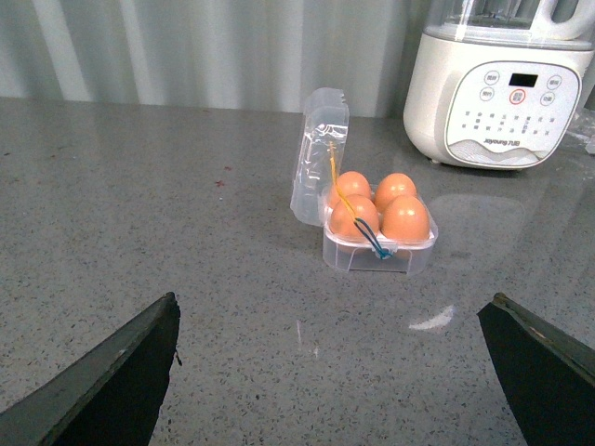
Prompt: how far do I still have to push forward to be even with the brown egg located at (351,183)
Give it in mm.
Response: The fingertips would come level with the brown egg located at (351,183) after a forward move of 241 millimetres.

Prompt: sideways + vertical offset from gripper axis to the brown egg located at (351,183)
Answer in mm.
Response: The sideways and vertical offset from the gripper's axis to the brown egg located at (351,183) is 42 millimetres to the right and 66 millimetres down.

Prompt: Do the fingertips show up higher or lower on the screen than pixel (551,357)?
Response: The fingertips are higher in the image.

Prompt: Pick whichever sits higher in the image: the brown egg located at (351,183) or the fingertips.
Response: The brown egg located at (351,183) is higher in the image.

